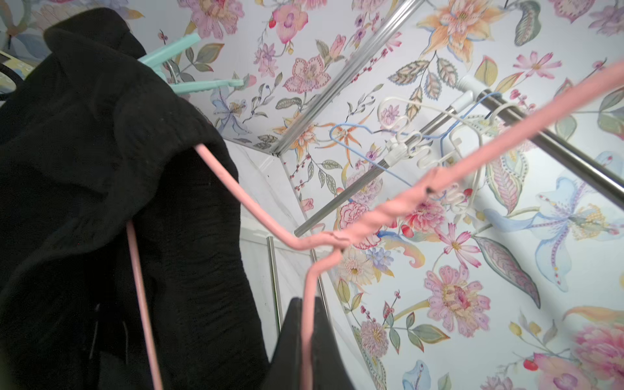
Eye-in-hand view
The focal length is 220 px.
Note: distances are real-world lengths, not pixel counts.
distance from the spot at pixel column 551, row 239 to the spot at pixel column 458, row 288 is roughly 20.9 centimetres
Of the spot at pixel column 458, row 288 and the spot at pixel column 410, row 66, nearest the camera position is the spot at pixel column 458, row 288.
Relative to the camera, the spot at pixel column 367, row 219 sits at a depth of 7.2 centimetres.
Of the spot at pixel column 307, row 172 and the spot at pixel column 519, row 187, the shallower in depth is the spot at pixel column 519, row 187.
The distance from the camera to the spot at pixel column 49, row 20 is 42.9 centimetres.
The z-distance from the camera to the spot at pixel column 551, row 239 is 46.0 centimetres.
